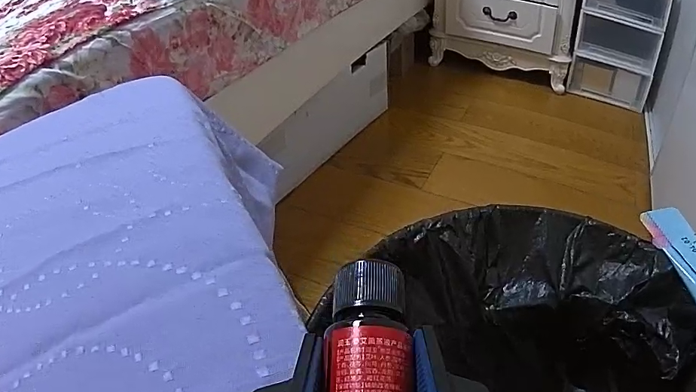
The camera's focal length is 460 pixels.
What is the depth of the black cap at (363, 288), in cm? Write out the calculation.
True size ≈ 1.8 cm
Edges: (333, 288), (404, 288)
Apparent size = 404 − 333 = 71 px
Distance = focal length × true size ÷ apparent size = 460 × 1.8 ÷ 71 = 11.7 cm
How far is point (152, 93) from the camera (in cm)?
30.6
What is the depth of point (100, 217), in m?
0.206
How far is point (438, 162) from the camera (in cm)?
127.2
